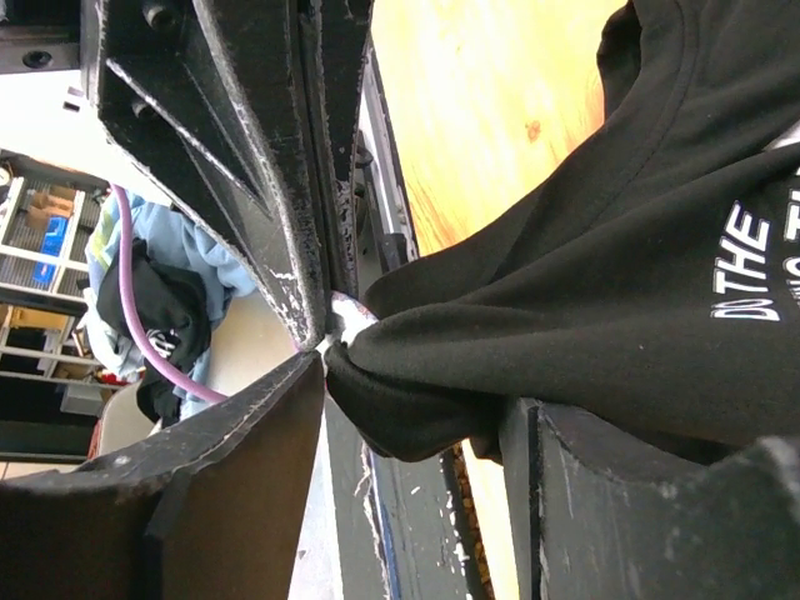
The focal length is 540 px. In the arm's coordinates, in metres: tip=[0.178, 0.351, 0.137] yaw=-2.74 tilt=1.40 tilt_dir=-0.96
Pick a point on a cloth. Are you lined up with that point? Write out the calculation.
Cloth: pixel (709, 294)
Spot straight below the gripper: (408, 361)
Gap right in the image ≈ 0.066 m
Gap up in the image ≈ 0.011 m
Image right, in the arm's axes = (cos(yaw), sin(yaw)) = (cos(-2.74), sin(-2.74)) = (-0.920, -0.391)
Image up, in the arm's axes = (-sin(yaw), cos(yaw)) = (0.391, -0.920)
Move = gap right · image right + gap up · image up = 0.066 · (-0.920, -0.391) + 0.011 · (0.391, -0.920) = (-0.056, -0.036) m
Target = tip + move = (0.178, 0.351) + (-0.056, -0.036) = (0.122, 0.315) m
Distance to move = √((-0.056)² + (-0.036)²) = 0.067 m
Lined up (within 0.02 m)? 0.067 ≥ 0.02, so no
